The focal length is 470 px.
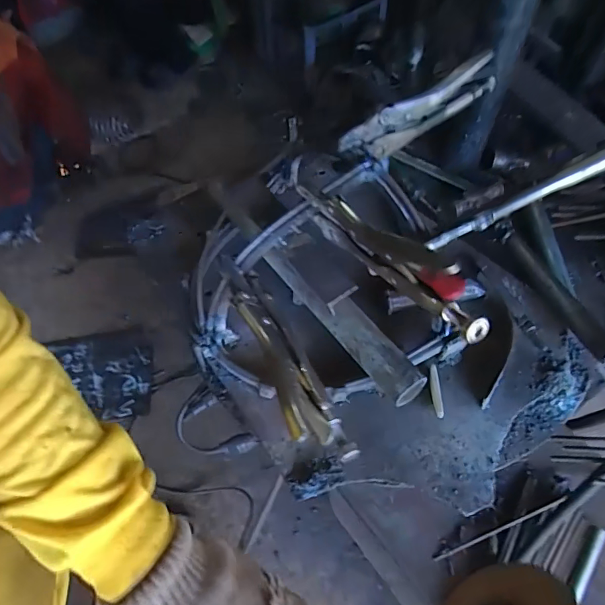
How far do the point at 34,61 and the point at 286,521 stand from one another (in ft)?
4.509

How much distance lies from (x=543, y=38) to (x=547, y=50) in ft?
0.156

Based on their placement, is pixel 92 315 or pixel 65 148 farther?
pixel 65 148

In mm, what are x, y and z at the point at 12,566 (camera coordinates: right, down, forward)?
(-177, 161, 293)

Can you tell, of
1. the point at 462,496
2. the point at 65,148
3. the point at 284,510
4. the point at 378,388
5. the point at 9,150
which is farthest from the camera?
the point at 65,148

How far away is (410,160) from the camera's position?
592 mm

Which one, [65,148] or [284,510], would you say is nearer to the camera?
[284,510]

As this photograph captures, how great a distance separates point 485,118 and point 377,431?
0.356m

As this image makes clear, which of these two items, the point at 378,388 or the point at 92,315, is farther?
the point at 92,315

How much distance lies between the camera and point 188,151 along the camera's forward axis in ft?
6.077

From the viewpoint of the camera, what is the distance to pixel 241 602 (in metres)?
0.296

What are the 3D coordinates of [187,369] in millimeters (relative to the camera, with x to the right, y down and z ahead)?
(-317, 184, 1318)

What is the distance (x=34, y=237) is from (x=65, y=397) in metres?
1.392

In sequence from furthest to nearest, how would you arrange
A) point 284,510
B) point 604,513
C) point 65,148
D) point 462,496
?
point 65,148 → point 284,510 → point 604,513 → point 462,496

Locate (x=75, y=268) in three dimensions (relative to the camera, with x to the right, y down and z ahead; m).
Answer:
(-0.730, -0.109, 1.532)

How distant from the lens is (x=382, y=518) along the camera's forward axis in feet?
2.131

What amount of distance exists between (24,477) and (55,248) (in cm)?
146.1

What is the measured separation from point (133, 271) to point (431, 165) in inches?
45.93

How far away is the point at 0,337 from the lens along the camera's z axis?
275mm

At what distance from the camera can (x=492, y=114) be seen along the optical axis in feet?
1.676

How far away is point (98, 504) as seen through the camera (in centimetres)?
27.7

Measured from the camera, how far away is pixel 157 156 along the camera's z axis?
1.846 metres

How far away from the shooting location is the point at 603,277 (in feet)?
1.667
